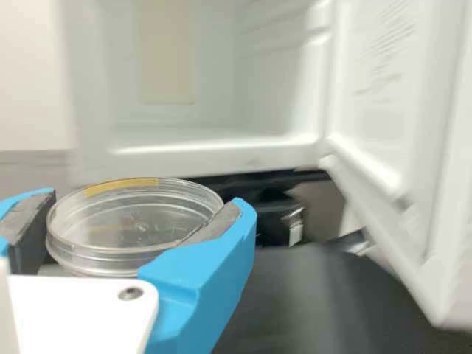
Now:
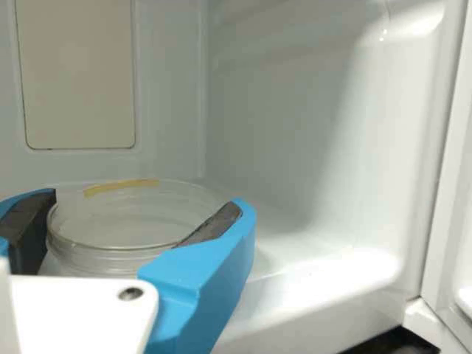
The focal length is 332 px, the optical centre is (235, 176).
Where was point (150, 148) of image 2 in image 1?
[202, 105]
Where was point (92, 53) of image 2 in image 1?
[173, 50]
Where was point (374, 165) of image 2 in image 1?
[309, 100]
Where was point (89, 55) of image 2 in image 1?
[172, 51]
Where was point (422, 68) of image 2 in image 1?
[324, 57]
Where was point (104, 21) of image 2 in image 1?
[180, 32]
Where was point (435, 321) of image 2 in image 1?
[328, 161]
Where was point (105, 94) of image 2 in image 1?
[179, 73]
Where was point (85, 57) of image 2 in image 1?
[169, 52]
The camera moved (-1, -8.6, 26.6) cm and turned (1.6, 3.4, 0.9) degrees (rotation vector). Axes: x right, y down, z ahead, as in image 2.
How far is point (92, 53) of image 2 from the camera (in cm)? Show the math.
Match in image 1: (173, 50)
Lens distortion: small
Corrected for the turn = (173, 50) rotated by (-1.6, -3.4, -0.9) degrees = (151, 60)
Disparity in x = 151 - 92 = 59 px
Pixels from centre = 151 - 235 = -84 px
Depth = (focal length * move right - pixels from centre * move ahead) / disparity = (332 * (-1) - (-84) * 26.6) / 59 = (-332 - (-2234.4)) / 59 = 1902.4 / 59 = 32.2 cm
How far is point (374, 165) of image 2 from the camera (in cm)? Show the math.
Match in image 1: (309, 100)
Lens distortion: small
Corrected for the turn = (309, 100) rotated by (-1.6, -3.4, -0.9) degrees = (287, 110)
Disparity in x = 287 - 374 = -87 px
Pixels from centre = 287 - 235 = 52 px
Depth = (focal length * move right - pixels from centre * move ahead) / disparity = (332 * (-1) - 52 * 26.6) / (-87) = (-332 - 1383.2) / (-87) = -1715.2 / (-87) = 19.7 cm
